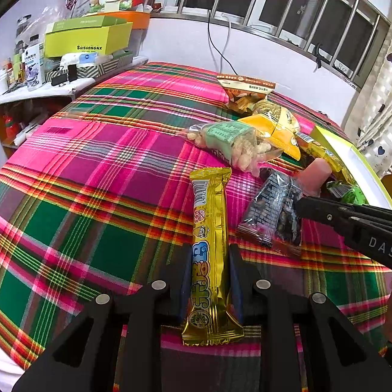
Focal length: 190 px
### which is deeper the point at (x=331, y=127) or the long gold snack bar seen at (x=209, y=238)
The point at (x=331, y=127).

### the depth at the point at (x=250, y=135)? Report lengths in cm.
17.9 cm.

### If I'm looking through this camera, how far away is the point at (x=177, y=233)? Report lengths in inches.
5.6 in.

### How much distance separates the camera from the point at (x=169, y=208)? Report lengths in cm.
15.6 cm.

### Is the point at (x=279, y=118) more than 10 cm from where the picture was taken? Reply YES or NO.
YES.

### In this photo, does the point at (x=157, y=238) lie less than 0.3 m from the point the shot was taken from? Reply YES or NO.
YES.

